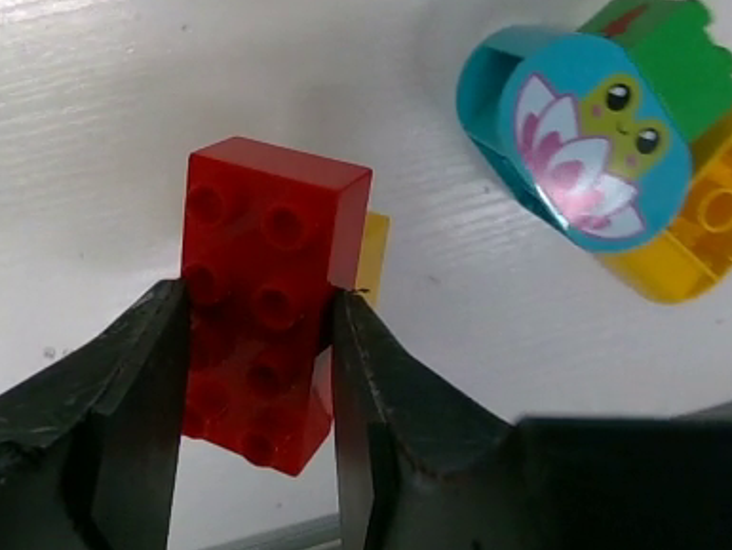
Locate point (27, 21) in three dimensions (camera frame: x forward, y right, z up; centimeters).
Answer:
(17.8, -8.6, 6.4)

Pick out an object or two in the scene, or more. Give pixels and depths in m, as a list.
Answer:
- red brick (270, 235): 0.132 m

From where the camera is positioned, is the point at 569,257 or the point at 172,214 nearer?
the point at 172,214

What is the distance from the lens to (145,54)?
0.615ft

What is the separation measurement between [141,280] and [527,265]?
11.8 cm

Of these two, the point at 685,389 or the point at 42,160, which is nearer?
the point at 42,160

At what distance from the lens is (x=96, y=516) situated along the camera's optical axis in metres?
0.08

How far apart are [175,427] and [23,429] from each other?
0.06 m

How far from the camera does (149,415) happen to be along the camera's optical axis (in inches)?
4.21

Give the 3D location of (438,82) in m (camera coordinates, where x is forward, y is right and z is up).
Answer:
(0.209, 0.020, 0.054)

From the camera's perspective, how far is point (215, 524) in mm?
250

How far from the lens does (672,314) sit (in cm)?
25.8

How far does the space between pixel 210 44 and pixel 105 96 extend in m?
0.03

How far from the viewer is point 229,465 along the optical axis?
0.794 ft

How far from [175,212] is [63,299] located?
0.04 metres

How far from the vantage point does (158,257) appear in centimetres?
21.0

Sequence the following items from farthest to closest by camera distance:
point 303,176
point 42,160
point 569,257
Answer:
point 569,257
point 42,160
point 303,176

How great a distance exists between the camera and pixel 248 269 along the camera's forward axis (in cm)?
13.8
